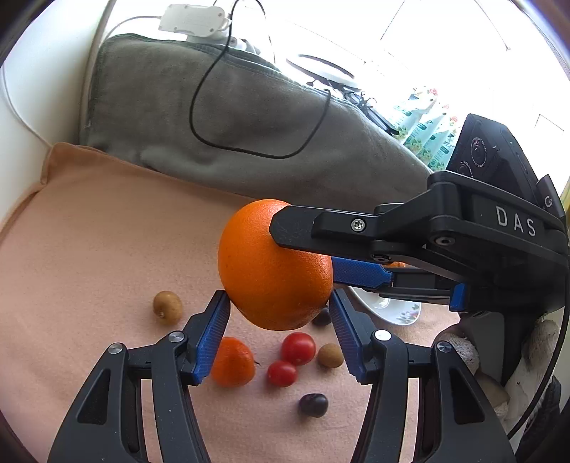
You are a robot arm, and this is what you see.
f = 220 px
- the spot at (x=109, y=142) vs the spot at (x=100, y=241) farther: the spot at (x=109, y=142)
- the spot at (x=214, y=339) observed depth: 8.6 cm
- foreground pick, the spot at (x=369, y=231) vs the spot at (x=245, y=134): the spot at (x=369, y=231)
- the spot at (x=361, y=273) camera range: 13.7 cm
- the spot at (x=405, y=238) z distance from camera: 6.5 cm
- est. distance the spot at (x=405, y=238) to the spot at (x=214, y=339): 8.6 cm
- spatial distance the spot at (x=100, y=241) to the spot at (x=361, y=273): 24.4 cm
